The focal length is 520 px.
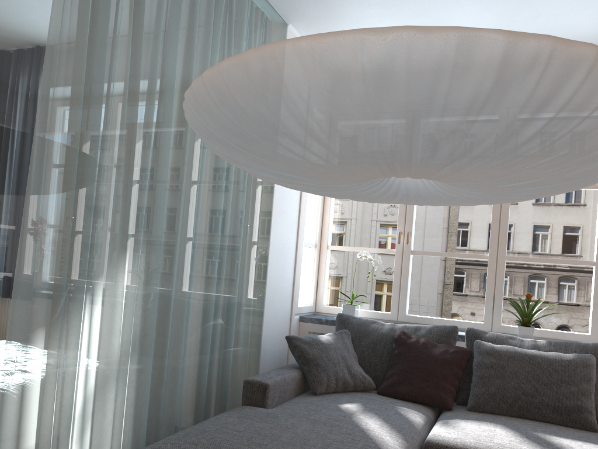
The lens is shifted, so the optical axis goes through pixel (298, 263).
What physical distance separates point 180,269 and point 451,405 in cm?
171

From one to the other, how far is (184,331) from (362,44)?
190cm

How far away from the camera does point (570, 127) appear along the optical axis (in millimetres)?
1136

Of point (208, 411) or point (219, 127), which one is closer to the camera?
point (219, 127)

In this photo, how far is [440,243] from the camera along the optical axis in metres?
58.8

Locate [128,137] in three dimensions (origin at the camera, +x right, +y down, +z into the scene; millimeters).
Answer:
(-705, -522, 2138)

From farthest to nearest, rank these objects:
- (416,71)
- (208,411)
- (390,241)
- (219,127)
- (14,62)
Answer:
(390,241), (208,411), (14,62), (219,127), (416,71)

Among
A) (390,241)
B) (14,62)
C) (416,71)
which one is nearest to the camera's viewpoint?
(416,71)

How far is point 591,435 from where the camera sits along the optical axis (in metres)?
2.63

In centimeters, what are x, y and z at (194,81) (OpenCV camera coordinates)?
(-28, -48, 136)

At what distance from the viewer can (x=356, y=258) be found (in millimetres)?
63542

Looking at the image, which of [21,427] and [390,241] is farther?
[390,241]

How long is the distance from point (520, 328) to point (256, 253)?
1.85 m

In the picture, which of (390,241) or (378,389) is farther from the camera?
(390,241)

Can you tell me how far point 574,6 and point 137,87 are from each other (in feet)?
8.19

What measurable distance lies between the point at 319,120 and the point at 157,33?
55.9 inches

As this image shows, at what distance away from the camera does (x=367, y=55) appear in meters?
1.03

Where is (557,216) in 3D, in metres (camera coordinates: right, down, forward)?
(26.53, -4.79, 52.90)

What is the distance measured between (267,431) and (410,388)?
1.12 meters

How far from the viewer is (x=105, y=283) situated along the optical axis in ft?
6.80

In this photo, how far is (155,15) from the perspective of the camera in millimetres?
2238

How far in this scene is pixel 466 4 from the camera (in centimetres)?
303

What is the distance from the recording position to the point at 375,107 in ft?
3.67
